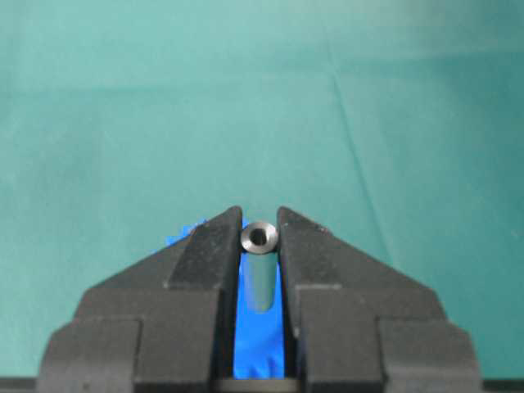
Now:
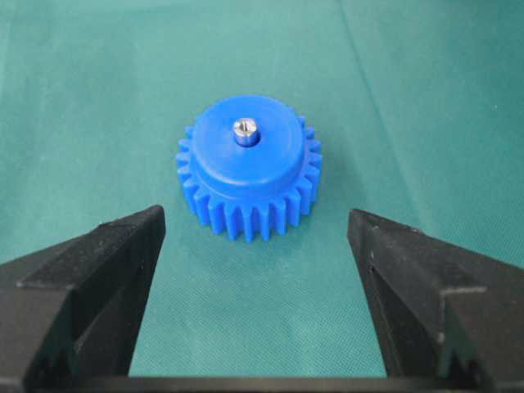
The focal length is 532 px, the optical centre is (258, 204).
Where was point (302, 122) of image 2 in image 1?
hidden
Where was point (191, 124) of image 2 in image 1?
[162, 235]
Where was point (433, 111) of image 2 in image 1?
[442, 231]
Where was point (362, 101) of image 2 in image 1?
[361, 214]
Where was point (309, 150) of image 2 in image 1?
hidden
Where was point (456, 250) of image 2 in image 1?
on the gripper
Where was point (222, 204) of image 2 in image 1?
hidden
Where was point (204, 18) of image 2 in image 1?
[185, 104]
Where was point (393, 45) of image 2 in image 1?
[397, 147]
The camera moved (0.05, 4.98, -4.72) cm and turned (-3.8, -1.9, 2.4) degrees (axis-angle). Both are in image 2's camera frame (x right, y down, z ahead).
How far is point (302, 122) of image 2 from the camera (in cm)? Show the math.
Match in image 1: hidden, so can't triangulate
Estimated depth ≈ 30.1 cm
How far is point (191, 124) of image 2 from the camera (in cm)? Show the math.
Match in image 1: (162, 235)
Lens distortion: small
With the camera's turn undone = (162, 235) rotated by (3.8, 1.9, -2.4) degrees = (181, 203)
Disparity in y = 203 - 124 = 79 px
Pixels from centre = 203 - 204 = -1 px
Depth = (focal length · move down - pixels from centre · move ahead) / disparity = (532 · 4.98 - (-1) · (-4.72)) / 79 = (2649.36 - 4.72) / 79 = 2644.64 / 79 = 33.5 cm
